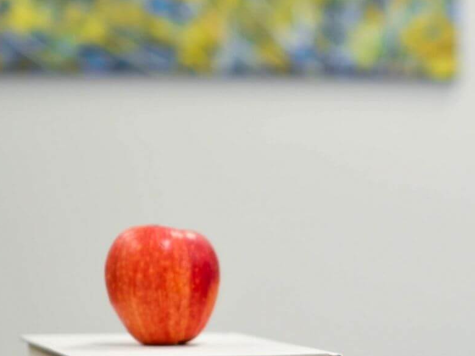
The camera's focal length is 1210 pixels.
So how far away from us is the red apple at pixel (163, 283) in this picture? Its depth is about 87 centimeters.
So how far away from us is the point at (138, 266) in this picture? Its depth is about 87 centimeters.
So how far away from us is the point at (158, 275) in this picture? Its depth is about 87 centimeters.
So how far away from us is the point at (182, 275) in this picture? Its depth is about 88 centimeters.
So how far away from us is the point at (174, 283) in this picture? Its depth is about 87 centimeters.
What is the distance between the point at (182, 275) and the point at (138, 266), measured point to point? Close to 3 centimeters.
